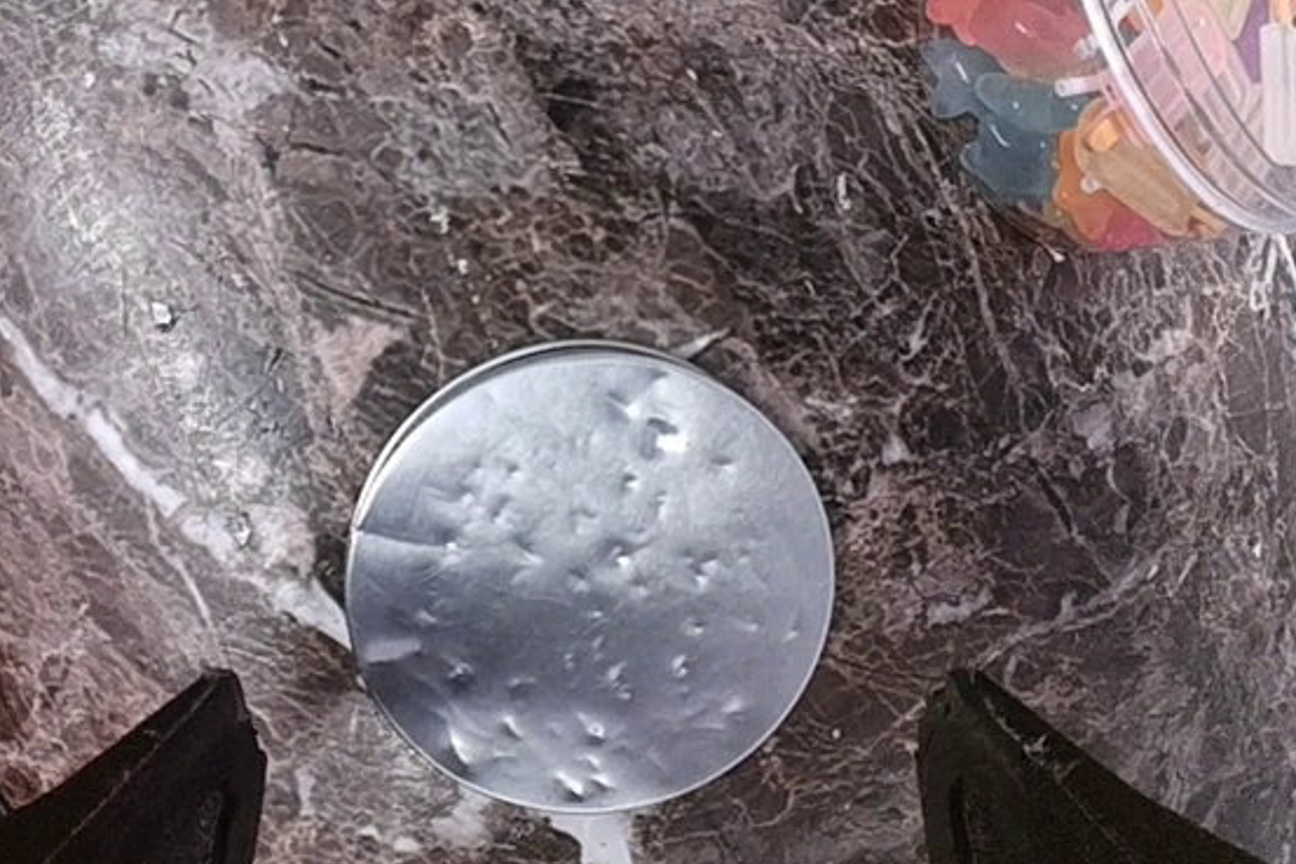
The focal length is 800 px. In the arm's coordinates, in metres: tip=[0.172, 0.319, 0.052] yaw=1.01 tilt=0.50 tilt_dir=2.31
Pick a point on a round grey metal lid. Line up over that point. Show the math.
Round grey metal lid: at (591, 551)
Where the gripper would land: (564, 645)
Offset right in the image ~ 0.005 m
Offset up in the image ~ 0.016 m
Image right, in the arm's axes = (cos(yaw), sin(yaw)) = (cos(1.01), sin(1.01)) = (0.532, 0.847)
Image up, in the arm's axes = (-sin(yaw), cos(yaw)) = (-0.847, 0.532)
Move = offset right * image right + offset up * image up = 0.005 * (0.532, 0.847) + 0.016 * (-0.847, 0.532) = (-0.011, 0.013) m
New position = tip + move = (0.172, 0.319) + (-0.011, 0.013) = (0.161, 0.332) m
Length of the move = sqrt((-0.011)**2 + 0.013**2) = 0.017 m
Lined up to begin with (within 0.02 m)? 0.017 < 0.02, so yes
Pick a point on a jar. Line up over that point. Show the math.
Jar: at (1142, 3)
Where the gripper would land: (564, 645)
Offset right in the image ~ 0.091 m
Offset up in the image ~ 0.103 m
Image right, in the arm's axes = (cos(yaw), sin(yaw)) = (cos(1.01), sin(1.01)) = (0.532, 0.847)
Image up, in the arm's axes = (-sin(yaw), cos(yaw)) = (-0.847, 0.532)
Move = offset right * image right + offset up * image up = 0.091 * (0.532, 0.847) + 0.103 * (-0.847, 0.532) = (-0.039, 0.132) m
New position = tip + move = (0.172, 0.319) + (-0.039, 0.132) = (0.133, 0.451) m
Length of the move = sqrt((-0.039)**2 + 0.132**2) = 0.138 m
Lined up to begin with (within 0.02 m)? 0.138 >= 0.02, so no
